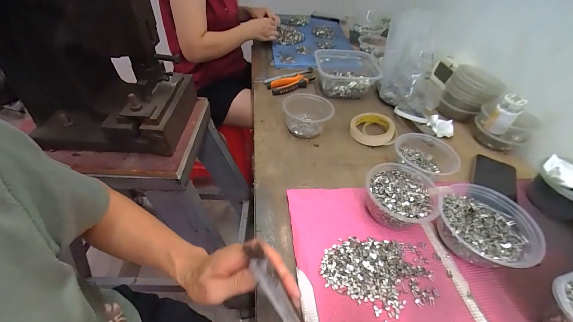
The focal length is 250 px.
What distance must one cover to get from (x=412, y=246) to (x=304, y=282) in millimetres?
181

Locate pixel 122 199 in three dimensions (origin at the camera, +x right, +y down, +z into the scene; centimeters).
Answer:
(-24.6, 5.7, 37.8)

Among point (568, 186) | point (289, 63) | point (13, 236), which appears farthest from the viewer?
point (289, 63)

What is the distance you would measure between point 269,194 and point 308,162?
0.116 metres

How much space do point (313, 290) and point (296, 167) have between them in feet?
0.780

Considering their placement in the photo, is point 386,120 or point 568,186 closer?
point 568,186

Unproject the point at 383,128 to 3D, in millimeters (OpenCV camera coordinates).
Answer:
(234, -80, 610)

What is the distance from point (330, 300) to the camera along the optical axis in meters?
0.336

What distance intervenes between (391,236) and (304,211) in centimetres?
14.6

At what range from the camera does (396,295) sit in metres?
0.344

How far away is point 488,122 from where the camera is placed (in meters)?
0.580

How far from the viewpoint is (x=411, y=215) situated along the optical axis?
1.257ft

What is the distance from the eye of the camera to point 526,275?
37.1 cm

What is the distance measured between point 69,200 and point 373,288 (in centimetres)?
37.3

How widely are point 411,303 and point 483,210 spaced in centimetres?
20.6

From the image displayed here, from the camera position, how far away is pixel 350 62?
2.639 ft

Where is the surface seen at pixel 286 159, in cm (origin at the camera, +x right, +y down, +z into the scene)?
(0.0, -0.3, 53.1)

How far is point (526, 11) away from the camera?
0.829 metres

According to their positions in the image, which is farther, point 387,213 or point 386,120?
point 386,120

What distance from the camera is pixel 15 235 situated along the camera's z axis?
0.621 feet

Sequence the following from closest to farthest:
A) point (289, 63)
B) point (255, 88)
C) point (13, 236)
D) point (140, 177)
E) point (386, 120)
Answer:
point (13, 236) < point (140, 177) < point (386, 120) < point (255, 88) < point (289, 63)

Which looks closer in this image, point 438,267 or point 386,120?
point 438,267

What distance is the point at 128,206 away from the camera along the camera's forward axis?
0.373m
